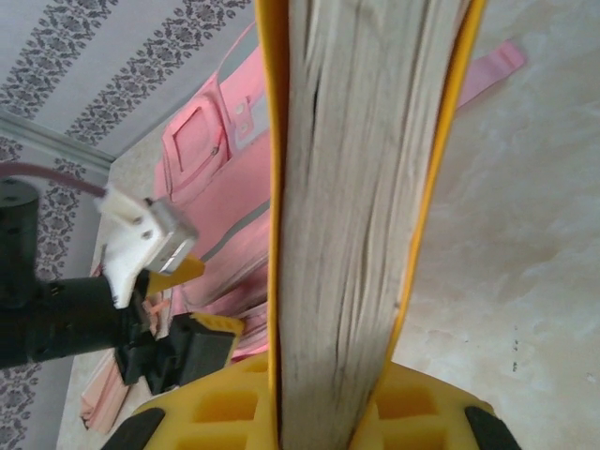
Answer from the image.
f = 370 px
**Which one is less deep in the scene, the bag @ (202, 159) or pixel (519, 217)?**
pixel (519, 217)

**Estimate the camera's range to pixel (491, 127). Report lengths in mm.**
298

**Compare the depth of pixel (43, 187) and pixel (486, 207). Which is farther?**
pixel (43, 187)

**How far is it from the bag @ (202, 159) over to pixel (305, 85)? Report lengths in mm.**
468

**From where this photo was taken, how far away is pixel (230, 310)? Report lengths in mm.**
369

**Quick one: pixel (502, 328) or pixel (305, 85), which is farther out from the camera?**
pixel (502, 328)

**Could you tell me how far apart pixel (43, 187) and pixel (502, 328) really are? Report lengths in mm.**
920

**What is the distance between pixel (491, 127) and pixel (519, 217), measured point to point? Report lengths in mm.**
81

